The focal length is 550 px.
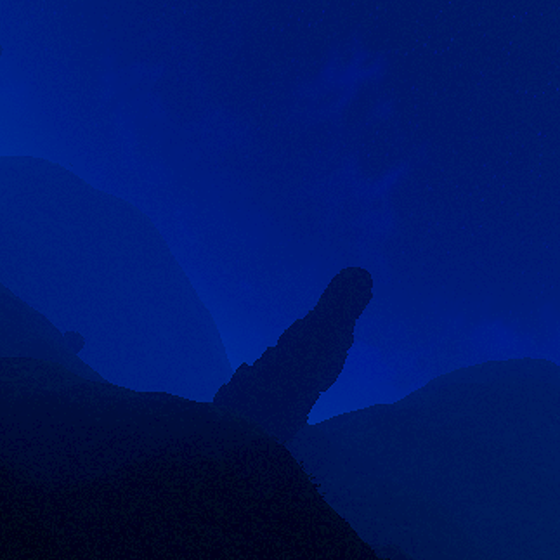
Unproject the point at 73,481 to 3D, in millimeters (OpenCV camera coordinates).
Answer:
(-15399, 14680, 41007)

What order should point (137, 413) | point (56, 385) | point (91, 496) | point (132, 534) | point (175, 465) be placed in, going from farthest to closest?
point (56, 385) > point (137, 413) > point (175, 465) > point (91, 496) > point (132, 534)

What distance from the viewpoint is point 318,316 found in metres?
77.7

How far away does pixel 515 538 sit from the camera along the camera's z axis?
8238 cm

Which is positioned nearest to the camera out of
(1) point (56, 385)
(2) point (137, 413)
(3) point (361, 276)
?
(2) point (137, 413)

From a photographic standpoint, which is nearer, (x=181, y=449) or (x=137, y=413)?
(x=181, y=449)

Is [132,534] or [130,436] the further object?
[130,436]

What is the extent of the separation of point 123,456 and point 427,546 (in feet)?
136

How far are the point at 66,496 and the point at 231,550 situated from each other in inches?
441

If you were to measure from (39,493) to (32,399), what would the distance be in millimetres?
20780

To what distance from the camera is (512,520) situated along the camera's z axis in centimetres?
8586

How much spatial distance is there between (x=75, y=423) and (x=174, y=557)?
2329cm

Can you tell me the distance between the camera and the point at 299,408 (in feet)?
234

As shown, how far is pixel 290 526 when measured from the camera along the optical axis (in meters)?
34.5

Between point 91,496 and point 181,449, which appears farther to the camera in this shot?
point 181,449

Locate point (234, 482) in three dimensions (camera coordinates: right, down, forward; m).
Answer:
(-3.40, 13.98, 39.94)

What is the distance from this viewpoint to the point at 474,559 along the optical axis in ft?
230

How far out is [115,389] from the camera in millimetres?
64779

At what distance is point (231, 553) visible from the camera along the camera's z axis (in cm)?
3229

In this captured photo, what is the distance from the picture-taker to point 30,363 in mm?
64585

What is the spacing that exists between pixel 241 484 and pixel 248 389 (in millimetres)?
30763

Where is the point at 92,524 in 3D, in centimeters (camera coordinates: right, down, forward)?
(-1123, 1430, 3318)

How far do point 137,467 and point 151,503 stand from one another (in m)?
5.65
